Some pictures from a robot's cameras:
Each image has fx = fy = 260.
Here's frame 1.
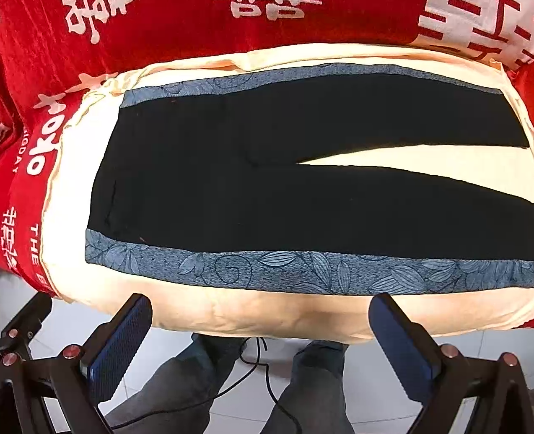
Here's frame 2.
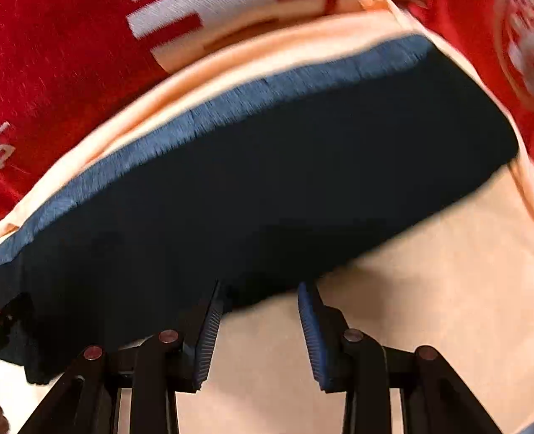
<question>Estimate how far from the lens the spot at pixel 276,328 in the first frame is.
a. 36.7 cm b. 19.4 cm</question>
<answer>a</answer>
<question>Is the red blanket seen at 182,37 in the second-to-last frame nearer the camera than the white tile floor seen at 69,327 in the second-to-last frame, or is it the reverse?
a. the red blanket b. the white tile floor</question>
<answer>a</answer>
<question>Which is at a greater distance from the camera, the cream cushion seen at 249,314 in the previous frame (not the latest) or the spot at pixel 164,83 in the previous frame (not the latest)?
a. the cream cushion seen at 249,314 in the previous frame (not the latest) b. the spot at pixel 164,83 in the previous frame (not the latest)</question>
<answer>b</answer>
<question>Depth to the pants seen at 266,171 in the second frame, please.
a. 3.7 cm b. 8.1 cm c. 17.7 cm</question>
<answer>c</answer>
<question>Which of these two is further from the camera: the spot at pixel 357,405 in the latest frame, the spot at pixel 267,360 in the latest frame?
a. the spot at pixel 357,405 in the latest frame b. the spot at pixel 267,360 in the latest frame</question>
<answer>b</answer>
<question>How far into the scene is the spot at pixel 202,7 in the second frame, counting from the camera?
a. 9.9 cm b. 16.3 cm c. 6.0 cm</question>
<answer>b</answer>
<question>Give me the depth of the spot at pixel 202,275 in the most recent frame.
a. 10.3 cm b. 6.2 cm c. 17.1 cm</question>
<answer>c</answer>
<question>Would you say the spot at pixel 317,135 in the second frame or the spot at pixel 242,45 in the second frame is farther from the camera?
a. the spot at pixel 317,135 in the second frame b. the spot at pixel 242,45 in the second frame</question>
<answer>b</answer>
